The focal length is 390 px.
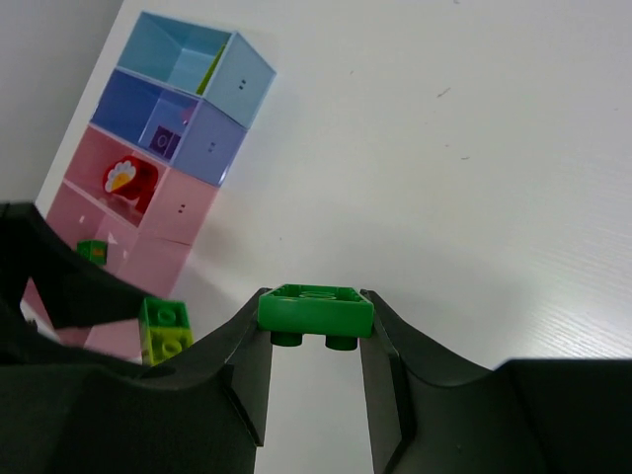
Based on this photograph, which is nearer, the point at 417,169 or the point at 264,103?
the point at 417,169

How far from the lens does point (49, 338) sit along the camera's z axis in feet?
0.677

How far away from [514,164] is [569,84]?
0.252ft

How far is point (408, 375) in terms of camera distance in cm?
7.1

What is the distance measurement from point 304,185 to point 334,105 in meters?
0.089

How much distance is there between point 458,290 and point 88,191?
422 mm

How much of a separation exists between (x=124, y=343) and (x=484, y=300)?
1.226ft

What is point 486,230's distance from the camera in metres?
0.319

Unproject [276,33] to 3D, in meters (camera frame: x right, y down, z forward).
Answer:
(-0.056, -0.247, 0.456)

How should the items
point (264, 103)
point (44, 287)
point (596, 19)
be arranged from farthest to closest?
1. point (264, 103)
2. point (596, 19)
3. point (44, 287)

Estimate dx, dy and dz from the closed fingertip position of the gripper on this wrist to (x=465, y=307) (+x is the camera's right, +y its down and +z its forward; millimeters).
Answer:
(119, 32, 166)

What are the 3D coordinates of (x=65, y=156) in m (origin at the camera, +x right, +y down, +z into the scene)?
(-0.399, -0.132, 0.596)

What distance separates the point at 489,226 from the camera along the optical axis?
0.319 m

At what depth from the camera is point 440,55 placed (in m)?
0.363

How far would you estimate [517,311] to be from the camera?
0.979ft

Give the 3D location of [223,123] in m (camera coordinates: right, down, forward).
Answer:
(-0.107, -0.127, 0.415)

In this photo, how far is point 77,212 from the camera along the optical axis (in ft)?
1.589

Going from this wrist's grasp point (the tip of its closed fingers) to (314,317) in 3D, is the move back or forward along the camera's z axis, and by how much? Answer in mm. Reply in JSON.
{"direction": "back", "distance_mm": 41}

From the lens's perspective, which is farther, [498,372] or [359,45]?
[359,45]

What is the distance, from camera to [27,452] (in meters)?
0.029

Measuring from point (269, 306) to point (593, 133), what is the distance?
31.2 cm

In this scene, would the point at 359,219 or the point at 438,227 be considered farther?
the point at 359,219

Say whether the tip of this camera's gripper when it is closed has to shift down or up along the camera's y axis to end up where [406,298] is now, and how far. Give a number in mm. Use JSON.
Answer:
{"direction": "down", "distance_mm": 28}

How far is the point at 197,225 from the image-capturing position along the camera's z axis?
44.5 cm

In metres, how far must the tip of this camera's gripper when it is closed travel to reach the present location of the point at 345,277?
0.218

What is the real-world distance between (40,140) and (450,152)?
0.691 meters

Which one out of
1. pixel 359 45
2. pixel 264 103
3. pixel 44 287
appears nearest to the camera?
pixel 44 287
